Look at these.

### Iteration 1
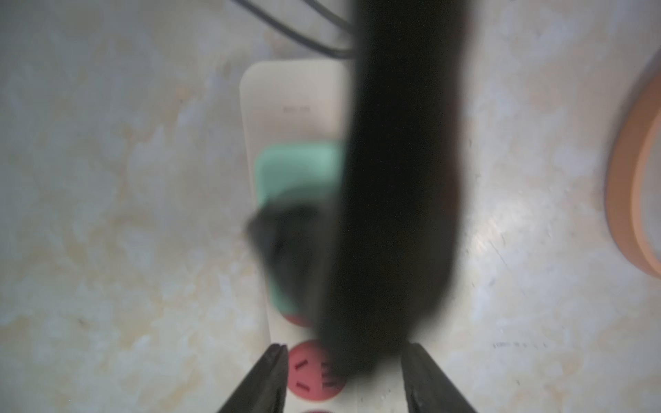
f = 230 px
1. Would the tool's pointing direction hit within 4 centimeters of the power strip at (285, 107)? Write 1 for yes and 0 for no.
0
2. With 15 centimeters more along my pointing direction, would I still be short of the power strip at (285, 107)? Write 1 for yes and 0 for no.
0

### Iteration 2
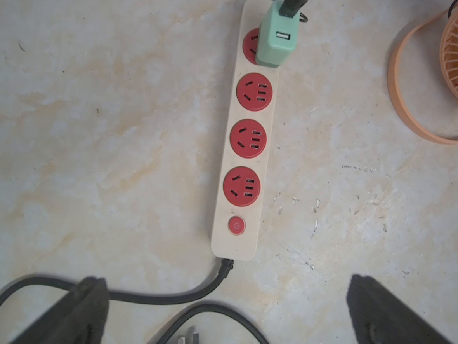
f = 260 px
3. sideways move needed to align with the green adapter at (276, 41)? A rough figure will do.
Laterally, the green adapter at (276, 41) lies away from the gripper tips by 5 centimeters right.
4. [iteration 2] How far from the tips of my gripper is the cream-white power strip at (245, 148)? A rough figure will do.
Straight-line range from the fingertips to the cream-white power strip at (245, 148): 17 centimeters.

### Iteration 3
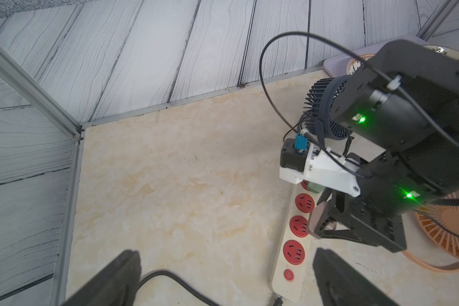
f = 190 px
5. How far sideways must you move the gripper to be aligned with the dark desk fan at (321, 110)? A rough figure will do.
The side offset from the fingertips to the dark desk fan at (321, 110) works out to 20 centimeters right.
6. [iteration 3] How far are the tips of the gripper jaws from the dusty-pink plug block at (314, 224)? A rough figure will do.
The gap between the jaw tips and the dusty-pink plug block at (314, 224) is about 22 centimeters.
